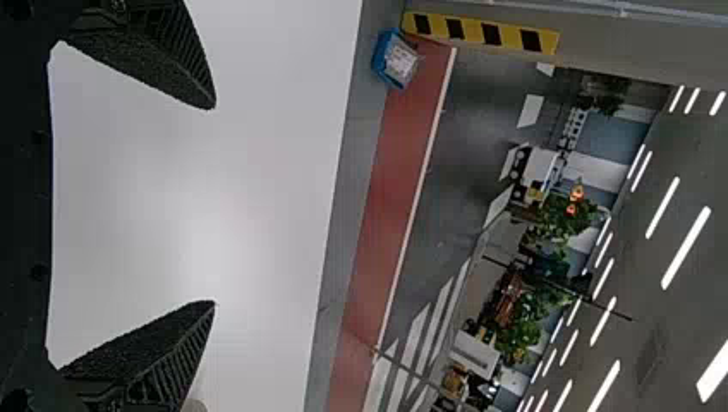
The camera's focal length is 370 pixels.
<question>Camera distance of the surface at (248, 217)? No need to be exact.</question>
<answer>39 cm</answer>
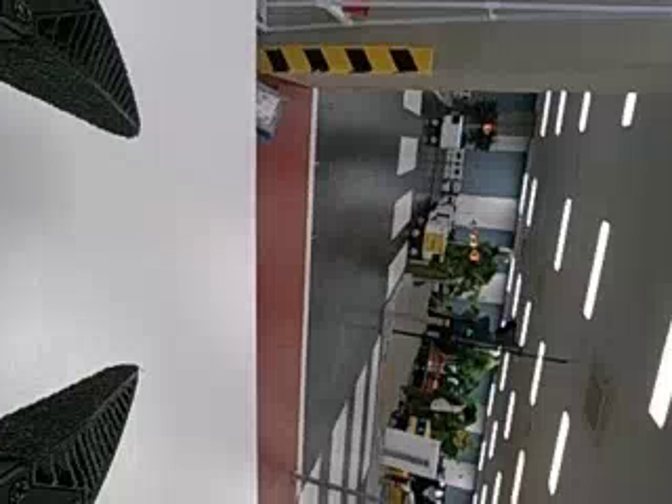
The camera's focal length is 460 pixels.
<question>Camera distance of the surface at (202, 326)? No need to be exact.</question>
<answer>39 cm</answer>
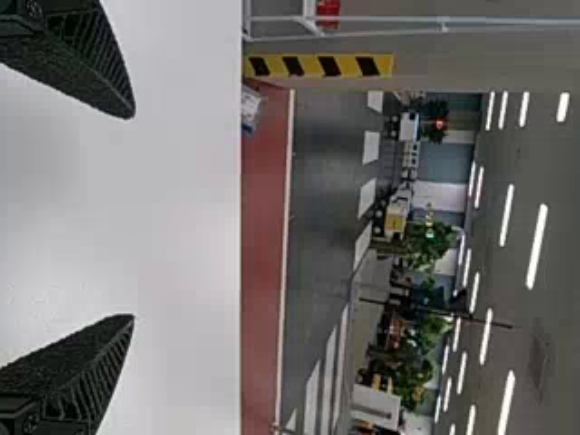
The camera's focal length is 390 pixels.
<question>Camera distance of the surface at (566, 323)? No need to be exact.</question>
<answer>443 cm</answer>
